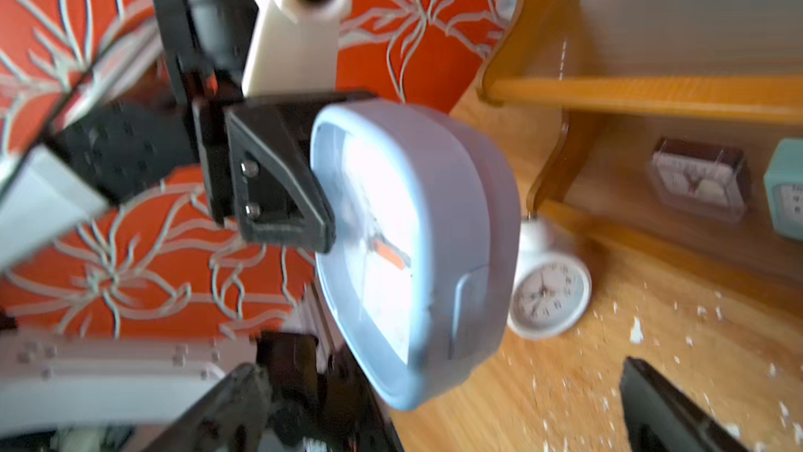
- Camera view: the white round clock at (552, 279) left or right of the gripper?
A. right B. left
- A.
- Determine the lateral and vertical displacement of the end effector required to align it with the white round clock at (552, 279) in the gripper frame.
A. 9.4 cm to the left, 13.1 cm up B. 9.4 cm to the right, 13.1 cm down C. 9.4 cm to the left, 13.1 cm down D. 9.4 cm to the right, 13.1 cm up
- B.
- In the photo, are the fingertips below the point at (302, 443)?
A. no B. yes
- A.
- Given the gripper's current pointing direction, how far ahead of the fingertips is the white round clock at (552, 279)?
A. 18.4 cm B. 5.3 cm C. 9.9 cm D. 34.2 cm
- A.
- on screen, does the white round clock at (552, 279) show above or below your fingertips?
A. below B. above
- B.
